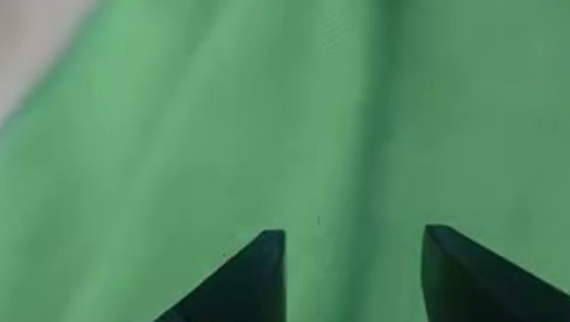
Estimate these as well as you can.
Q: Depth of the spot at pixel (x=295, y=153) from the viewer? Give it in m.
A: 0.190
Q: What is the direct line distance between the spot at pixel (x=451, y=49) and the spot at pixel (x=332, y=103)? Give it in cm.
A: 3.9
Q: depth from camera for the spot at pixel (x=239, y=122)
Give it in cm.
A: 19.8
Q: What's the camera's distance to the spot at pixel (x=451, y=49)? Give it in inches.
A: 7.4
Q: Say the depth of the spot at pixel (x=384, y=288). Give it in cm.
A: 17.1
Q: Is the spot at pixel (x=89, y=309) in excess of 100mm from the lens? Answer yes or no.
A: Yes
